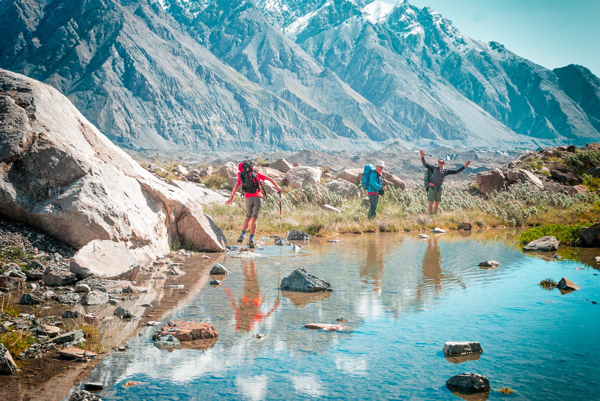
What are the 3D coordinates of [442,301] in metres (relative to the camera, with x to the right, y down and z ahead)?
(1.80, 1.28, 5.69)

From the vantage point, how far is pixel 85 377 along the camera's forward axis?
350 centimetres

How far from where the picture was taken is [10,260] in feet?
20.5

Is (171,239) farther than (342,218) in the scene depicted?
No

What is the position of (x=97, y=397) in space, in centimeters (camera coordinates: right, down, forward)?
(-145, 142, 323)

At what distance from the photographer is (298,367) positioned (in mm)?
3779

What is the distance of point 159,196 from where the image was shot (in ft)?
28.8

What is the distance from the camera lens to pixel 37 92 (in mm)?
7867

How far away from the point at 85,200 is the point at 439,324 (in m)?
5.36

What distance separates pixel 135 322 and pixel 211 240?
4.62 metres

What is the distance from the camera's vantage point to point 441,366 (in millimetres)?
3785

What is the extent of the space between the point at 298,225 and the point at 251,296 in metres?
7.07

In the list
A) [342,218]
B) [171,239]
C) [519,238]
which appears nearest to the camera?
[171,239]

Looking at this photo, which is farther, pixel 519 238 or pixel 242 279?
pixel 519 238

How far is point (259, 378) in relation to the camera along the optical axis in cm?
357

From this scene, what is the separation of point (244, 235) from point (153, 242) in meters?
2.93

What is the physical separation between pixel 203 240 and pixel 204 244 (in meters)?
0.10

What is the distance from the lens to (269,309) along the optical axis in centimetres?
541

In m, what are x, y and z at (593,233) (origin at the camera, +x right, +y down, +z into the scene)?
(6.31, 0.71, 9.65)

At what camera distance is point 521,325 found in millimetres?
4719

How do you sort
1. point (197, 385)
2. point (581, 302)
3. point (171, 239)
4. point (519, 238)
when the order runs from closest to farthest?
point (197, 385)
point (581, 302)
point (171, 239)
point (519, 238)

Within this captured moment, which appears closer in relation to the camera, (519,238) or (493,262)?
(493,262)

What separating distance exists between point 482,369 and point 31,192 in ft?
22.0
